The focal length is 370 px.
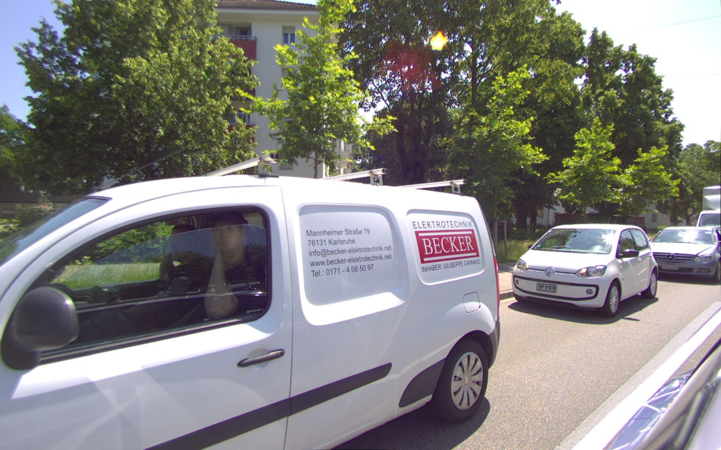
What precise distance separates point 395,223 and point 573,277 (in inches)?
190

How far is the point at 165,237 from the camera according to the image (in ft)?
5.35

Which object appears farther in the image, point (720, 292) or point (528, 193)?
point (528, 193)

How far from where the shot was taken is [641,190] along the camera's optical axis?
23.3m

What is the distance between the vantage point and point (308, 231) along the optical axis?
6.79 ft

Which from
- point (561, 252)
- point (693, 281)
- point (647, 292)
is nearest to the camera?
point (561, 252)

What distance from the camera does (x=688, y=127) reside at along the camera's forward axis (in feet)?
112

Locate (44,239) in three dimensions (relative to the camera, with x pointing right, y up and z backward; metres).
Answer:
(-1.15, -0.07, -1.38)

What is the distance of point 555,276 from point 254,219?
5764mm

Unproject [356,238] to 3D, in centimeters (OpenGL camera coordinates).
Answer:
(1, -11, -232)

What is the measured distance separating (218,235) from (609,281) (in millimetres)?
6194

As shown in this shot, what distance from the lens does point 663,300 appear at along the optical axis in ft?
23.4

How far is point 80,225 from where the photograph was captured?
1463mm

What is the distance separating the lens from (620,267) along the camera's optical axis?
6.06 m

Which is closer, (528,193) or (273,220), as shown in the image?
(273,220)

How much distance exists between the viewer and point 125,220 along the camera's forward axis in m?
1.55

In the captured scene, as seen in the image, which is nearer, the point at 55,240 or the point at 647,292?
the point at 55,240

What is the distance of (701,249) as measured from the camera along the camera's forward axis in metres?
9.87

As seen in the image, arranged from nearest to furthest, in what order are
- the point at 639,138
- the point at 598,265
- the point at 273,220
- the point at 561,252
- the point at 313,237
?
1. the point at 273,220
2. the point at 313,237
3. the point at 598,265
4. the point at 561,252
5. the point at 639,138

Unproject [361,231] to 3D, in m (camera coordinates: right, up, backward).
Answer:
(0.04, -0.07, -2.31)

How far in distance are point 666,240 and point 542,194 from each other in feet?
47.4

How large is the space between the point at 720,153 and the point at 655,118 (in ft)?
77.0

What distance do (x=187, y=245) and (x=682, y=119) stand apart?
149ft
